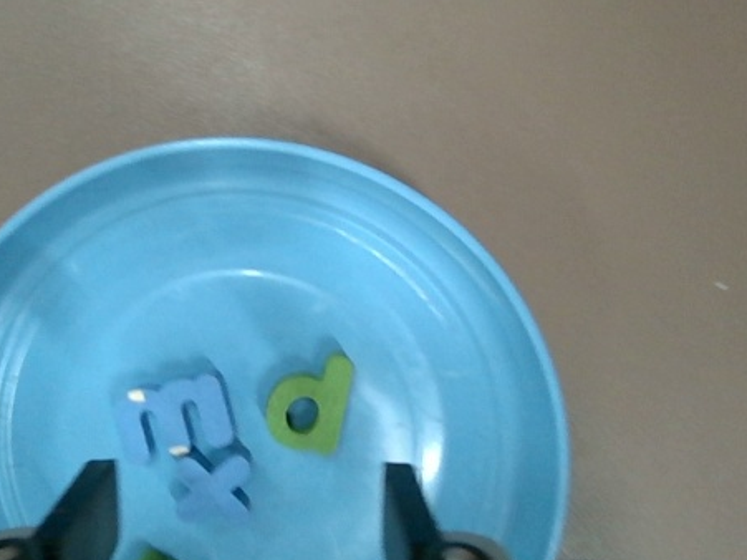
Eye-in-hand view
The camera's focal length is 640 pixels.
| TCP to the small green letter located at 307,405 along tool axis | 5 cm |
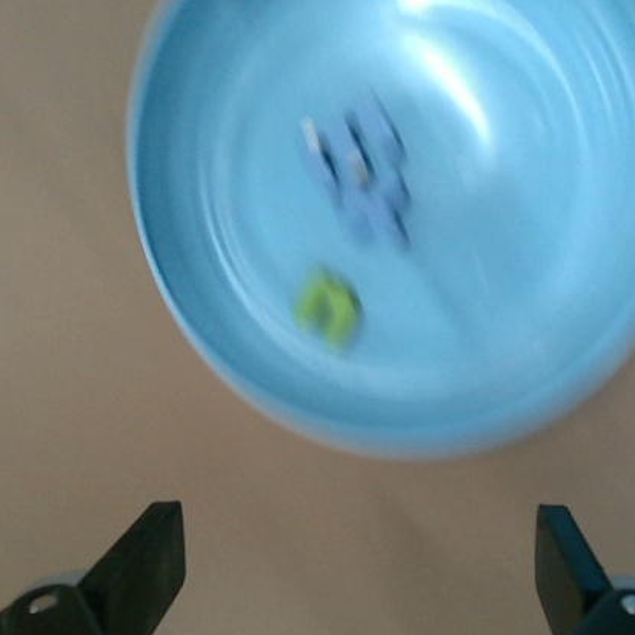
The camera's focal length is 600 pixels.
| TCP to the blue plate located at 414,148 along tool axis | 7 cm |
